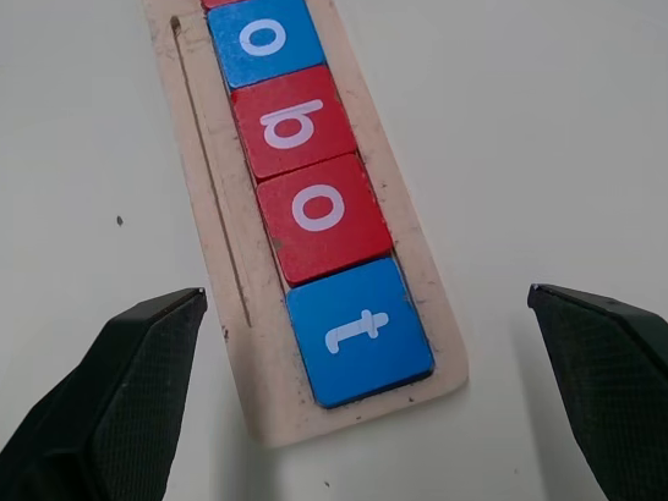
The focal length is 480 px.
So which is further, the spot at (43,104) or the spot at (667,482)?
The spot at (43,104).
How far back from the lens is the spot at (431,472), in cm?
12.0 centimeters.
Which one's further back, the spot at (406,467) or the spot at (1,249)?
The spot at (1,249).
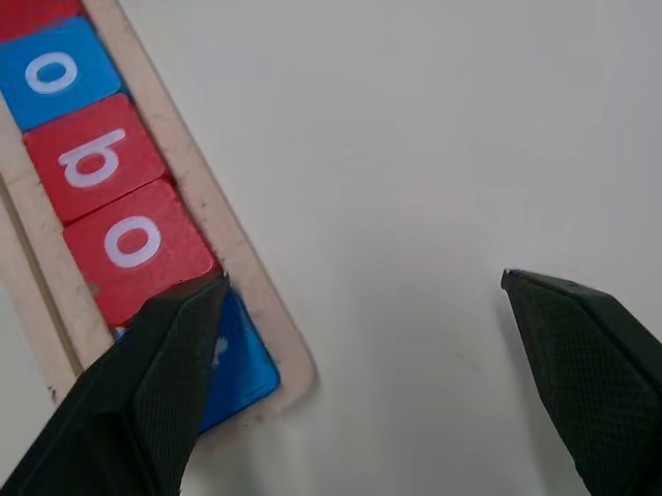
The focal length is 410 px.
So which is further, the spot at (116,316) or the spot at (182,129)?
The spot at (182,129).
How far back from the lens is the spot at (102,246), in cm?
10.6 centimeters.
